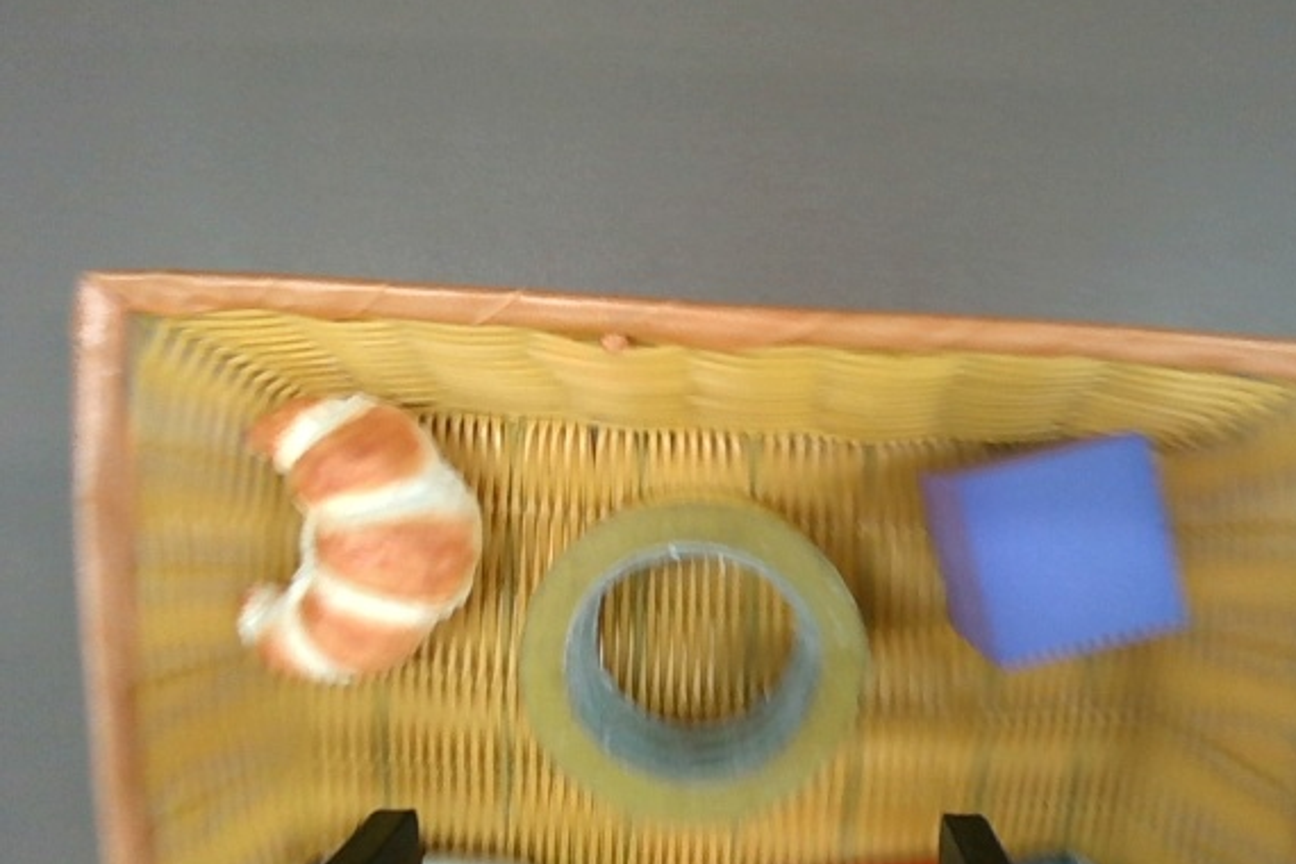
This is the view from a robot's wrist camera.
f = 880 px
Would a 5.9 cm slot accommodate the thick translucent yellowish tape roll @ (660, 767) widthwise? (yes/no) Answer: no
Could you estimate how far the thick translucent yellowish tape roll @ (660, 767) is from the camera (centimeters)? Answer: 30.1
